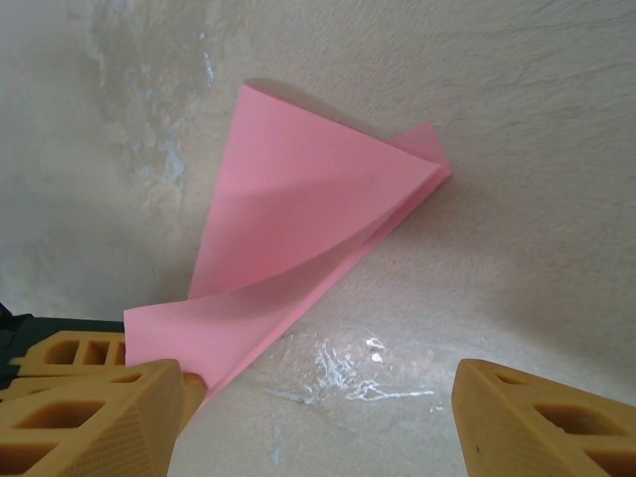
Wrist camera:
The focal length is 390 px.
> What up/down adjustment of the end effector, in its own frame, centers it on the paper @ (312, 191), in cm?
You'd move 3 centimeters up.
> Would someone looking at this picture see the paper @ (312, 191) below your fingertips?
No.
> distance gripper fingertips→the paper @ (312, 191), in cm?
I'd put it at 6 centimeters.
